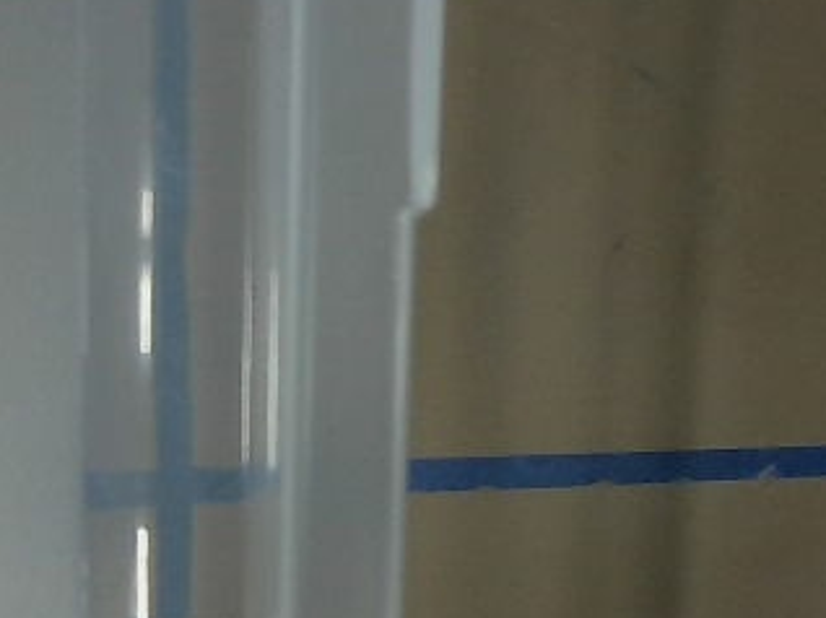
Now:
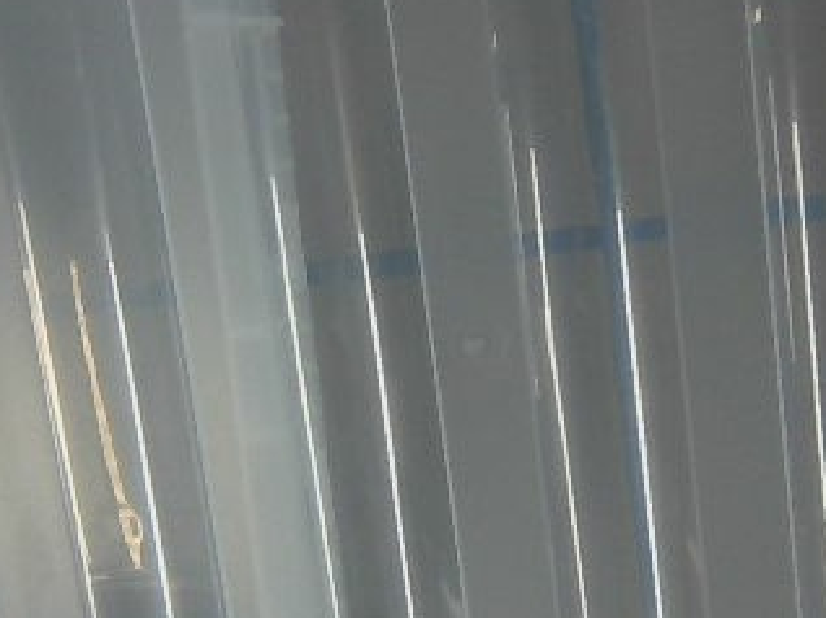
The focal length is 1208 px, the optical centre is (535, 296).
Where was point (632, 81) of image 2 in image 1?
[226, 271]
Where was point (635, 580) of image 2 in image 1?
out of view
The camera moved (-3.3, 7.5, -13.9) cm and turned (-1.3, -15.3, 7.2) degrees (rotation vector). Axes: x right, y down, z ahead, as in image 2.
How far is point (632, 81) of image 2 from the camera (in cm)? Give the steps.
Match in image 1: (226, 271)
Lens distortion: small
Corrected for the turn = (226, 271) rotated by (1.3, 15.3, -7.2) degrees = (552, 262)
Parallax in y = 262 - 81 = 181 px
Pixels from centre = 262 - 296 = -34 px
Depth = (focal length * move down - pixels from centre * move ahead) / parallax = (1208 * 7.5 - (-34) * (-13.9)) / 181 = (9060 - 472.6) / 181 = 8587.4 / 181 = 47.4 cm
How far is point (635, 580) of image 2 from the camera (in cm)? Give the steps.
Match in image 1: out of view, so can't triangulate
Depth by eye ≈ 50.2 cm
